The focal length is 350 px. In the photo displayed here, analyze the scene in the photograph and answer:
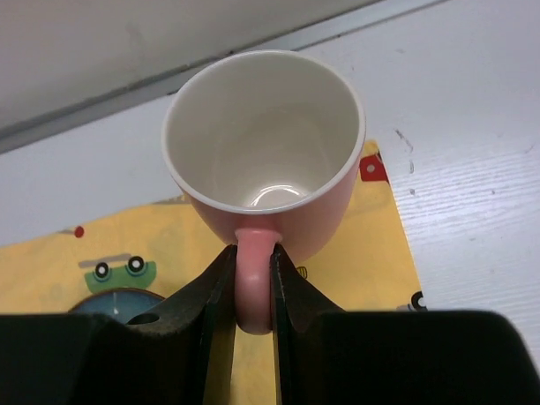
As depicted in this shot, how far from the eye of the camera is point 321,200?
0.13 meters

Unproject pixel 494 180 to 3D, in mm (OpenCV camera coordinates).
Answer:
(183, -18, 283)

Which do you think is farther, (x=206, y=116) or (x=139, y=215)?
(x=139, y=215)

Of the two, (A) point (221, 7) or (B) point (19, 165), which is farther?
(B) point (19, 165)

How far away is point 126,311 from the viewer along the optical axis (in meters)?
0.33

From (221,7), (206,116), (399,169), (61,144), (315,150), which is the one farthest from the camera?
(61,144)

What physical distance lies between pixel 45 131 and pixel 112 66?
0.451ft

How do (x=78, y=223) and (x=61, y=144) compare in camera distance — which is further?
(x=61, y=144)

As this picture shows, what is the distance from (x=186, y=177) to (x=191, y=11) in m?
0.26

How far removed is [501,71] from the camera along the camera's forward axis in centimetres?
29.9

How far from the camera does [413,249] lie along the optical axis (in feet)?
0.95

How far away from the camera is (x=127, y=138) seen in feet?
1.31

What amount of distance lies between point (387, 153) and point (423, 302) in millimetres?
129

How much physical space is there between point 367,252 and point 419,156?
0.312ft

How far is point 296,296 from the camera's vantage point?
0.09m

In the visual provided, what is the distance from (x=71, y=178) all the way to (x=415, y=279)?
389mm

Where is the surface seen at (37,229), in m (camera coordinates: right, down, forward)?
(-0.278, 0.033, 0.410)

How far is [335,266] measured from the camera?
0.30 metres

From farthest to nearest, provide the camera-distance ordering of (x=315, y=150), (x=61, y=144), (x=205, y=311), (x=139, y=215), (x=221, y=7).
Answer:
(x=61, y=144)
(x=139, y=215)
(x=221, y=7)
(x=315, y=150)
(x=205, y=311)

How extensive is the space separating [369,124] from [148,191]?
0.775 feet

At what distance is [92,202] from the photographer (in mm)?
395

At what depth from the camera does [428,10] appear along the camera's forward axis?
0.33 meters

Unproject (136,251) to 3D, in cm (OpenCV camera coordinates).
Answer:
(-14.0, 5.1, 36.4)
